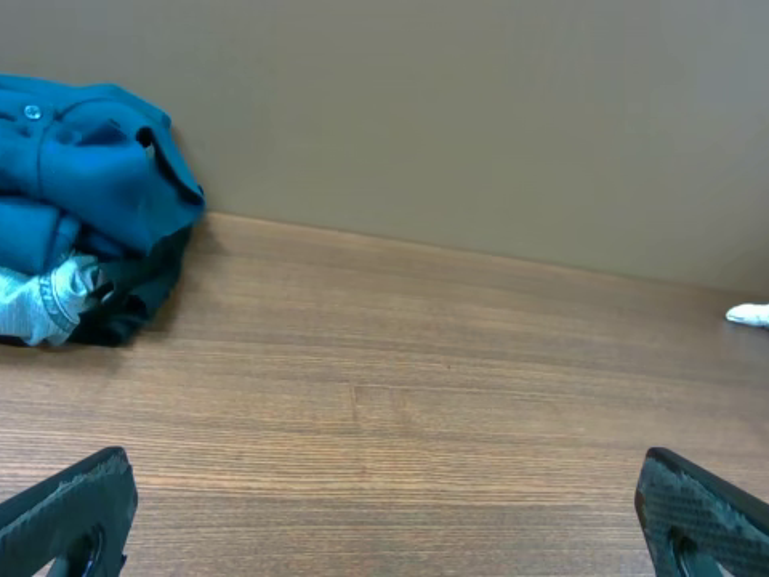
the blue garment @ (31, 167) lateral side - left
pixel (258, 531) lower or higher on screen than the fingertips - lower
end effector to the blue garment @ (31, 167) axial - 10.1 in
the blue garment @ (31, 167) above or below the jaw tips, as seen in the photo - above
